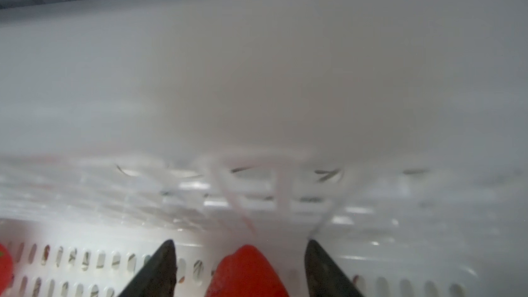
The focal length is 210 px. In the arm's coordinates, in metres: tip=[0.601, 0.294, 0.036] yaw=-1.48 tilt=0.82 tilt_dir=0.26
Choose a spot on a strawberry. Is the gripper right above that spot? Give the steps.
Strawberry: at (247, 296)
Where the gripper would land: (244, 252)
Error right in the picture ≈ 0.004 m
Error up in the picture ≈ -0.011 m
Picture right, in the arm's axes = (cos(yaw), sin(yaw)) = (cos(-1.48), sin(-1.48)) = (0.091, -0.996)
Picture up, in the arm's axes = (-sin(yaw), cos(yaw)) = (0.996, 0.091)
Move = error right × picture right + error up × picture up = 0.004 × (0.091, -0.996) + (-0.011) × (0.996, 0.091) = (-0.011, -0.005) m
New position = tip + move = (0.601, 0.294) + (-0.011, -0.005) = (0.590, 0.289) m
Length of the move = √((-0.011)² + (-0.005)²) = 0.012 m
Lined up (within 0.02 m)? 0.012 < 0.02, so yes
